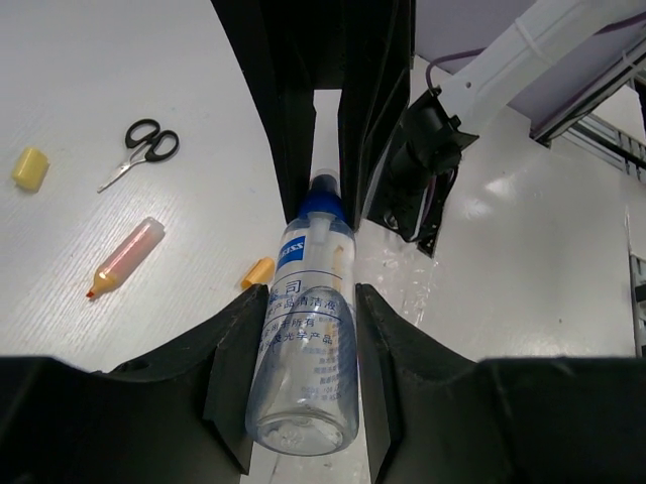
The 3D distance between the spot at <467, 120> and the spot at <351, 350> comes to 41 cm.
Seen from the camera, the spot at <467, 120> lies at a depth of 45 cm.
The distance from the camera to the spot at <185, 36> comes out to 57 cm.
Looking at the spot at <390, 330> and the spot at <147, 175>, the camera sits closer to the spot at <390, 330>.
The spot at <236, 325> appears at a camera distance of 10 cm.
